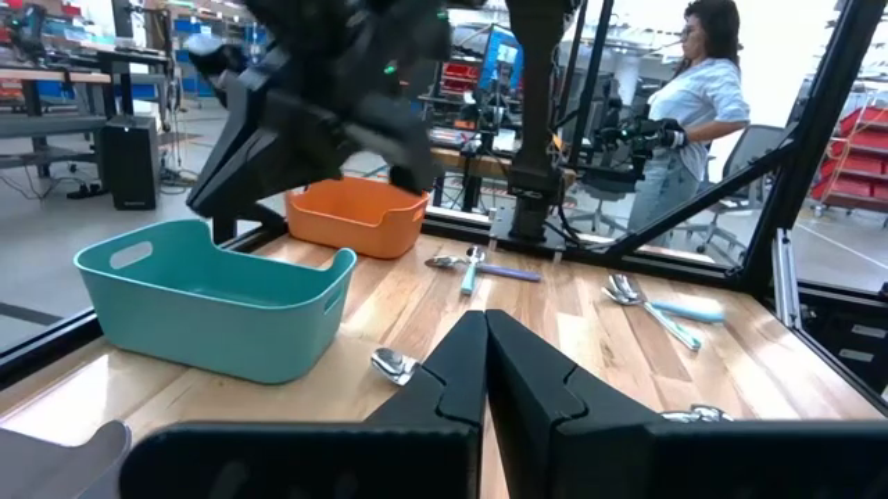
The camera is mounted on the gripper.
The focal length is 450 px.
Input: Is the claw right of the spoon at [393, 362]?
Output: Yes.
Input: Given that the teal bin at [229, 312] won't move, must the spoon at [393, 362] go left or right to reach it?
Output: left
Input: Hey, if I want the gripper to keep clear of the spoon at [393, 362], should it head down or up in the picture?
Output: up
